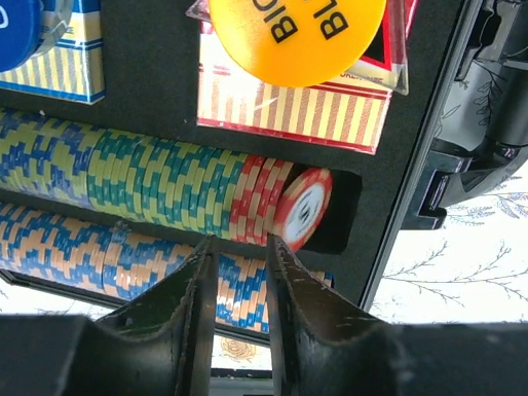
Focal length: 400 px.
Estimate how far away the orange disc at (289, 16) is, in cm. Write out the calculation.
Real size: about 4.7 cm
Edges: (211, 16), (382, 16)
Size in the image = 382 - 211 = 171 px
Distance from the camera = focal length * real size / size in the image = 400 * 4.7 / 171 = 11.0 cm
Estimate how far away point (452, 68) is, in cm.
12.9
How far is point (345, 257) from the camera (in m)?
0.174
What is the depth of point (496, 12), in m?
0.121
